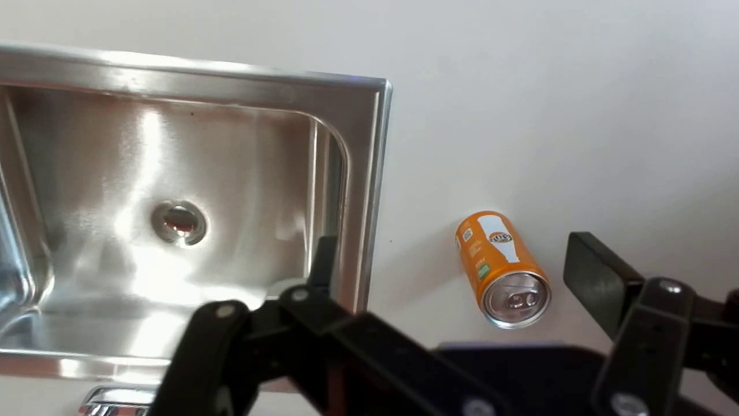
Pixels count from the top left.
In real life, the can is about 11.0 centimeters long.
In reality, the can is 5.3 centimeters wide.
The distance between the lens and the can is 31.5 centimeters.
